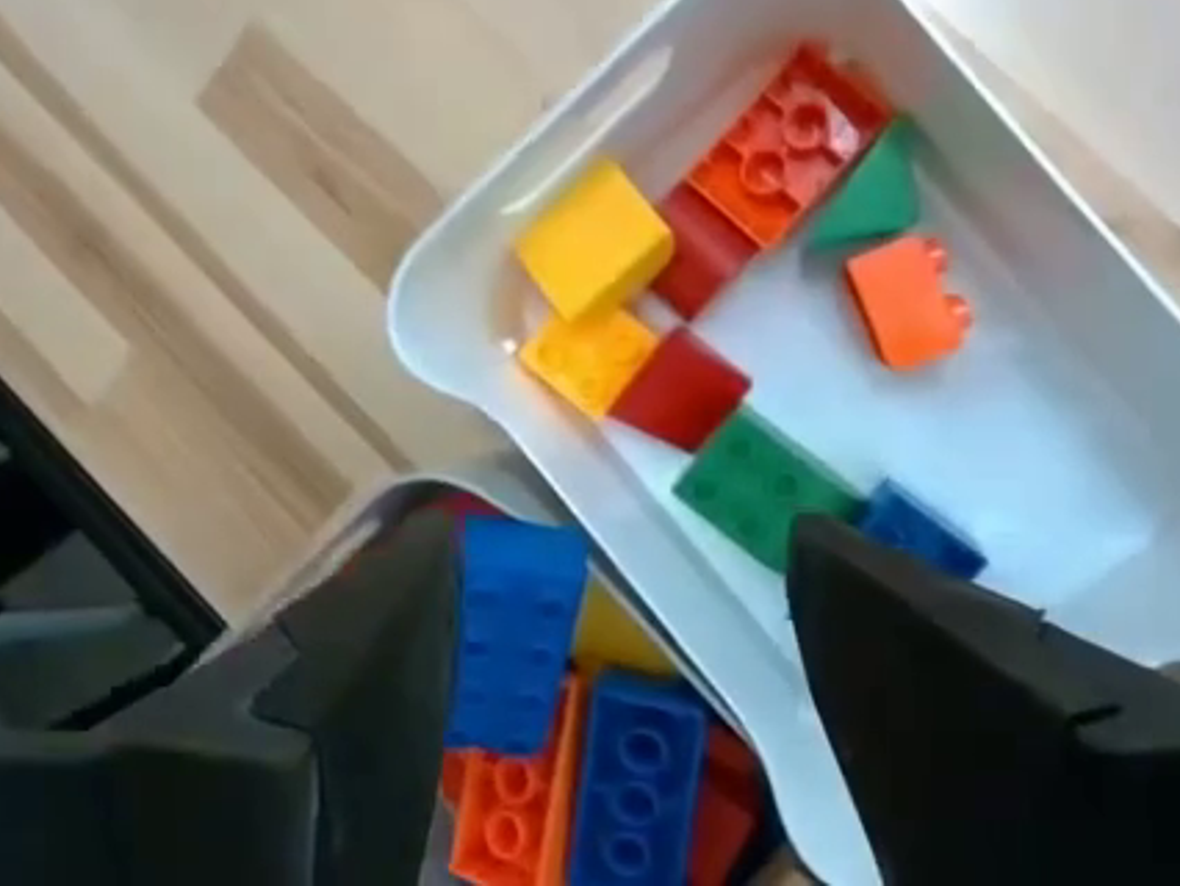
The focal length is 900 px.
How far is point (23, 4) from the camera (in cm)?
33.7
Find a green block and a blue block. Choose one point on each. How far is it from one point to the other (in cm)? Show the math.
Green block: at (749, 483), depth ≈ 26.8 cm
Blue block: at (646, 715), depth ≈ 25.4 cm
Difference across the image ≈ 7.2 cm
Depth difference = 26.8 - 25.4 = 1.4 cm
Total distance = √(difference across the image² + depth difference²) = √(7.2² + 1.4²) = 7.3 cm
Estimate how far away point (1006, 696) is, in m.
0.067
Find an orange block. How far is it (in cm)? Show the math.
Location: (915, 317)
Edges: (888, 245), (933, 361)
Span in the image = √((933 - 888)² + (361 - 245)²) = 124 px
Physical span ≈ 3.3 cm
Distance from the camera = focal length × physical span / span in the image = 900 × 3.3 / 124 = 24.0 cm
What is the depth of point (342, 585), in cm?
8.3
